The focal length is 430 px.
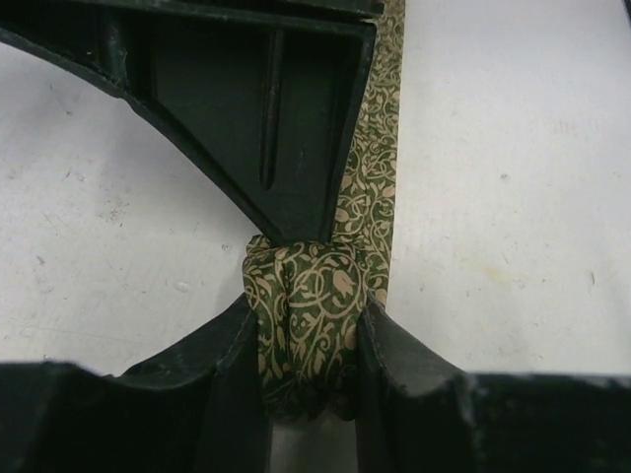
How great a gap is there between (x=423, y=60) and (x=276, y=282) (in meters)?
0.167

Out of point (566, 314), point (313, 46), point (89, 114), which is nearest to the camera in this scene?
point (313, 46)

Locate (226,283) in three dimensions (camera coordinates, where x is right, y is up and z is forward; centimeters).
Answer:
(-3.2, -1.7, 15.6)

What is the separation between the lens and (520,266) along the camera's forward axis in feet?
0.569

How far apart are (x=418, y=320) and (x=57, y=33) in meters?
0.138

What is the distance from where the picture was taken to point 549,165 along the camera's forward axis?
0.667 feet

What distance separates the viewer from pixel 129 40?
0.334 feet

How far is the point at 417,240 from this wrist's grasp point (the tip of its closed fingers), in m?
0.052

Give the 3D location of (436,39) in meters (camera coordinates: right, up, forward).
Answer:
(0.069, 0.111, 0.240)

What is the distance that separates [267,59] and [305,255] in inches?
2.19

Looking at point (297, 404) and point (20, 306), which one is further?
point (20, 306)

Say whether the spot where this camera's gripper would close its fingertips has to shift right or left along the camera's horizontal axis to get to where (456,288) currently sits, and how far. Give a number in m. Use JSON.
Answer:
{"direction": "right", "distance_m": 0.056}

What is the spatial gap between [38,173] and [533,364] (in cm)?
20.3

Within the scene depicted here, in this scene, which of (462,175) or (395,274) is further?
(462,175)

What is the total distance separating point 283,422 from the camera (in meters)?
0.128

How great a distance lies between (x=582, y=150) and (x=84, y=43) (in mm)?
219

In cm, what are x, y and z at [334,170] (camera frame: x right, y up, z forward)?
(0.6, 2.0, 12.8)

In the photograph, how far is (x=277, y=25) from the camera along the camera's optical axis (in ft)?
0.326

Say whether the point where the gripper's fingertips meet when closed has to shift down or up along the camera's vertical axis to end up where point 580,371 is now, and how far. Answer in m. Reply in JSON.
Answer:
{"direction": "down", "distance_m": 0.032}

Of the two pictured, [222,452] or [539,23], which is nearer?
[222,452]

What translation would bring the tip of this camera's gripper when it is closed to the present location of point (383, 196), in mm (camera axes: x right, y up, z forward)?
(27, 35, 21)

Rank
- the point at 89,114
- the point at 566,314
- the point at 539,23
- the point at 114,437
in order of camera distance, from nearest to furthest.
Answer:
the point at 114,437 → the point at 566,314 → the point at 89,114 → the point at 539,23

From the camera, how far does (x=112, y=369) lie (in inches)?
5.42

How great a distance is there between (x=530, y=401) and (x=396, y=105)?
0.186 metres

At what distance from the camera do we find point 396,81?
0.686 ft

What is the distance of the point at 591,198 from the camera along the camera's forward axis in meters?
0.196

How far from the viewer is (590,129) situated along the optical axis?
21.9 cm
